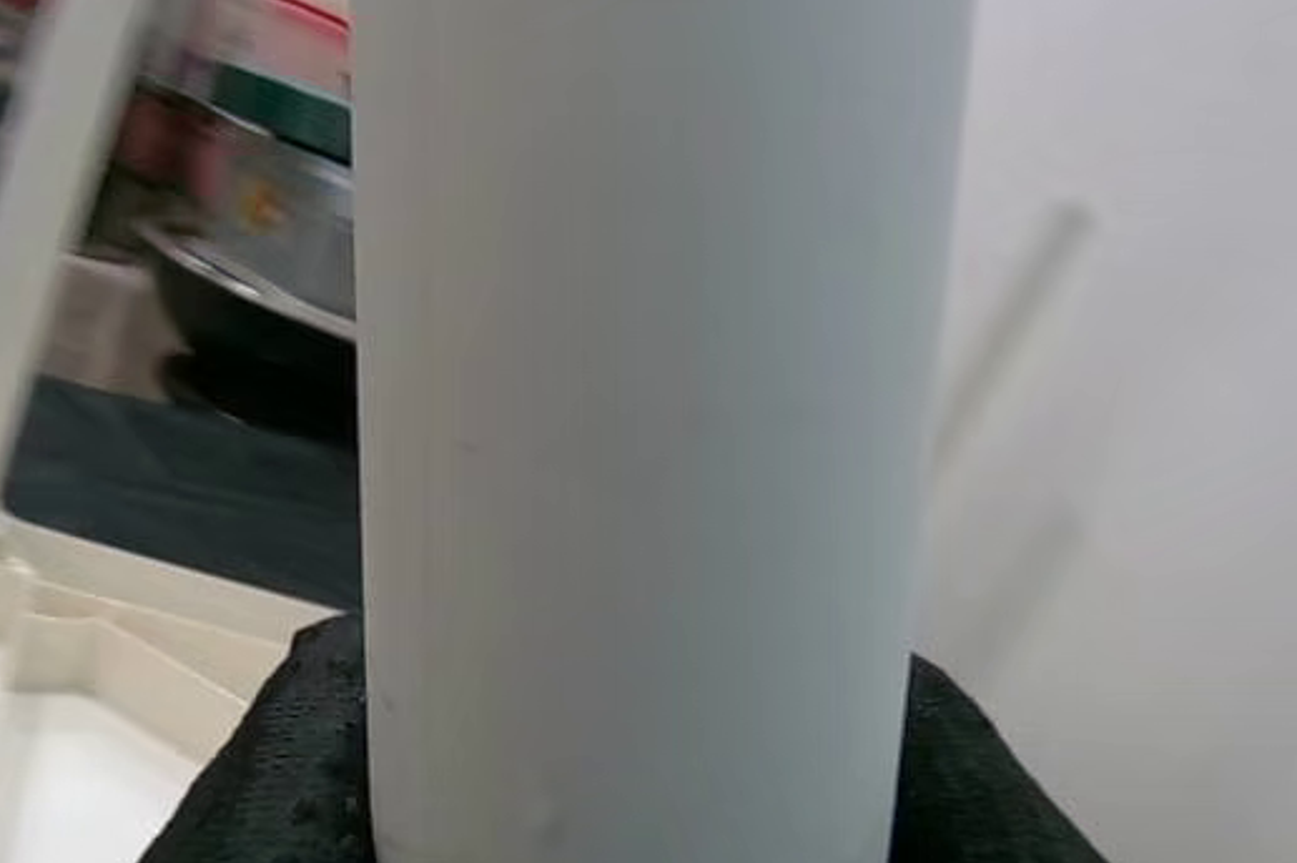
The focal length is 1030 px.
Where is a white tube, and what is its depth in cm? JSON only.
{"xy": [656, 179], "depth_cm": 5.2}
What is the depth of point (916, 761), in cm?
6.8
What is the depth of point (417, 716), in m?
0.059
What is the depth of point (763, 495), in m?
0.054
